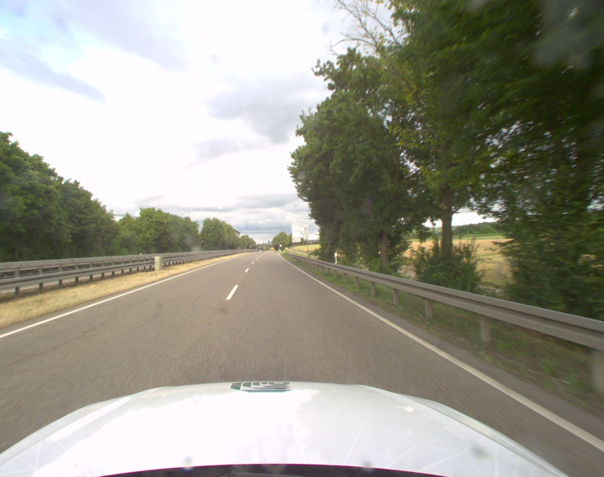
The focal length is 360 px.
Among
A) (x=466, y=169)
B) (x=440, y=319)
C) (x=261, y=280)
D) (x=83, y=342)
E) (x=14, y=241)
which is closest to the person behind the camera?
(x=83, y=342)

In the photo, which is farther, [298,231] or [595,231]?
[298,231]

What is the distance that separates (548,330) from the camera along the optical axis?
4931 millimetres

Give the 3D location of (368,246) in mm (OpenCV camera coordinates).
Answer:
(3597, 441, 21017)

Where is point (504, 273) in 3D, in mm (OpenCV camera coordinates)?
(4515, 804, 8890)

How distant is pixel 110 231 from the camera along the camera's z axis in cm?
4510

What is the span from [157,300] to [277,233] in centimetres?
4466

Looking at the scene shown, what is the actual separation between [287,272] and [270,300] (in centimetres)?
1137

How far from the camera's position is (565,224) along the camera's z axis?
24.7 ft

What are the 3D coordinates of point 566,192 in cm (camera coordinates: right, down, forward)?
(480, -82, 740)

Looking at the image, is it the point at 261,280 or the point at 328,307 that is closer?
the point at 328,307

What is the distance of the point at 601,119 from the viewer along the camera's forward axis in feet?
20.4

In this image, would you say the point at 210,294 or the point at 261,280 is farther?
the point at 261,280

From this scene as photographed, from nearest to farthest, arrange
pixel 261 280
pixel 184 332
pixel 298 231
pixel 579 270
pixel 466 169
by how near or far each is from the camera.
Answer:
pixel 184 332, pixel 579 270, pixel 466 169, pixel 261 280, pixel 298 231

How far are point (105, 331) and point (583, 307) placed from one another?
28.6 ft

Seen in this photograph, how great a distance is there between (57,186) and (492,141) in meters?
32.9

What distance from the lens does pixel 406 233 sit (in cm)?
1821

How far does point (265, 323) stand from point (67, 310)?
17.0 feet

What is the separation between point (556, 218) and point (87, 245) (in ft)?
148

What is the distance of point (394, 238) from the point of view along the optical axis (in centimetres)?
1955

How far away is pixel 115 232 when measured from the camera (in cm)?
4519

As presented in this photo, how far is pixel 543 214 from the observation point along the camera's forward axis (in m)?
7.77

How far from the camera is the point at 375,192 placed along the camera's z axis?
18.3m
